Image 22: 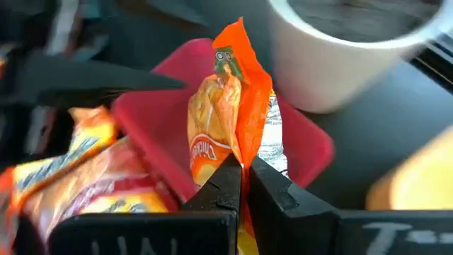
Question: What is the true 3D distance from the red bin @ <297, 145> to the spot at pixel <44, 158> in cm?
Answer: 19.4 cm

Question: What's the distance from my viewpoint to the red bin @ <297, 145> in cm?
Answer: 21.3 cm

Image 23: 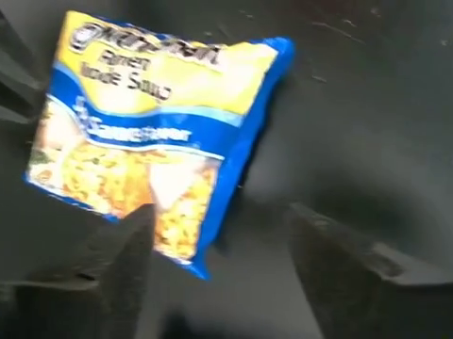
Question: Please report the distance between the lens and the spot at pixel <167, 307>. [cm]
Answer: 18.3 cm

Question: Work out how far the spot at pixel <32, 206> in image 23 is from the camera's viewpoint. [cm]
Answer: 20.9 cm

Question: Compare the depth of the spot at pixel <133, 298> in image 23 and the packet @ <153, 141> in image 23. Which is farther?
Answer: the packet @ <153, 141> in image 23

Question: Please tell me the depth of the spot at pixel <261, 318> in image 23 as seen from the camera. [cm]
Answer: 17.0 cm

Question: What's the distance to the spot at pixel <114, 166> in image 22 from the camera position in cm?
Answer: 23.8 cm

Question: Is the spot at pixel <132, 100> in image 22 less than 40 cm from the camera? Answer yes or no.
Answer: yes

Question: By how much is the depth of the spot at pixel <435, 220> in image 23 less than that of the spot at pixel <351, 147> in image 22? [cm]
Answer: 11.3 cm

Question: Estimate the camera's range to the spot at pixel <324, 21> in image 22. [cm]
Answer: 18.1 cm

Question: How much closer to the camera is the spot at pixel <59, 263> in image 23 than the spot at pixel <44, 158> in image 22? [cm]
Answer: 8.7 cm

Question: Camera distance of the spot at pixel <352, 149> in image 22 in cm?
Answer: 26.3 cm

